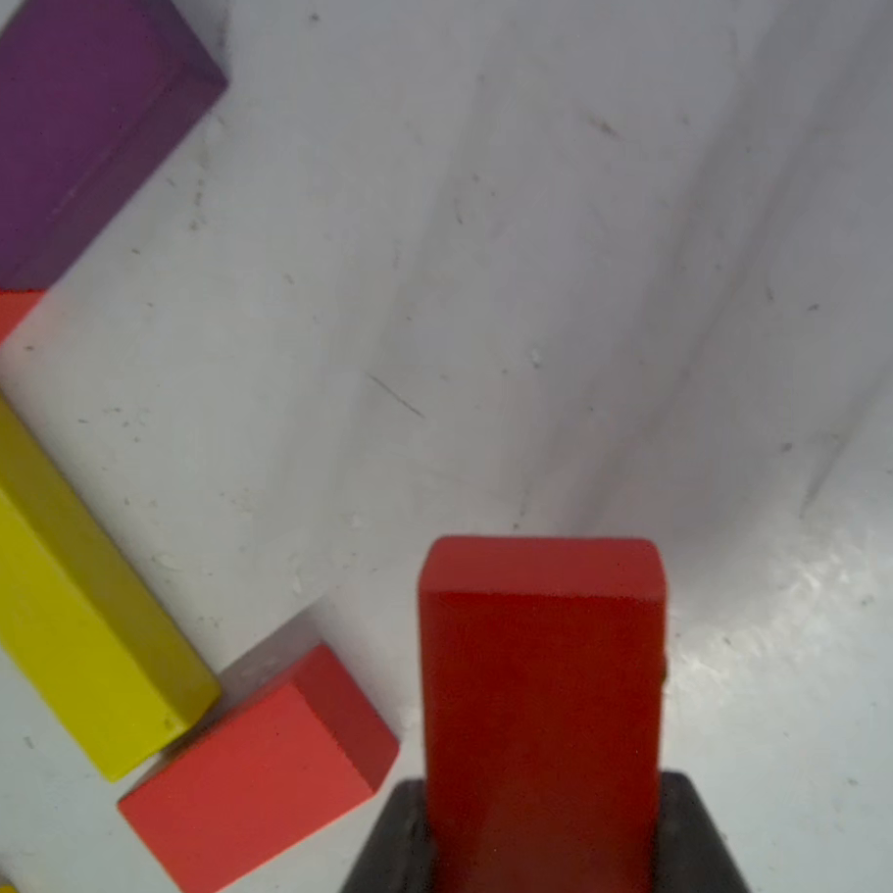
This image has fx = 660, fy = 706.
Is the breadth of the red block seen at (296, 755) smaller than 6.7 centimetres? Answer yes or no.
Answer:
Yes
